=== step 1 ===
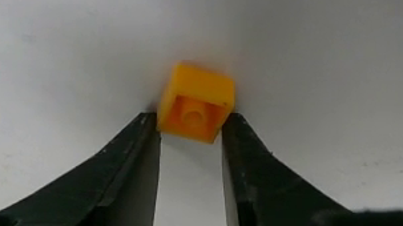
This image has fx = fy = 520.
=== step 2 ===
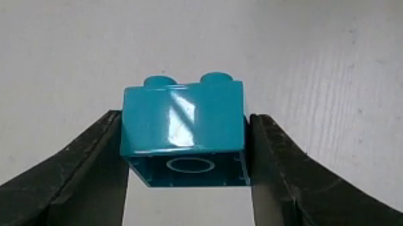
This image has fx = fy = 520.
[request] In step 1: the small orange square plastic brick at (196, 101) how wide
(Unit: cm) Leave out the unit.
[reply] 1.8
